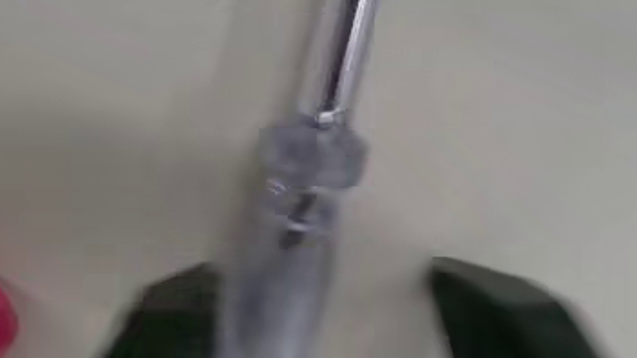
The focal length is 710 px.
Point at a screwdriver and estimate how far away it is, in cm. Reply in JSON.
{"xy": [277, 282], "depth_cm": 9.6}
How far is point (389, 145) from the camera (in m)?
0.09
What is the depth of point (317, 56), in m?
0.09
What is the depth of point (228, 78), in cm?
9.0
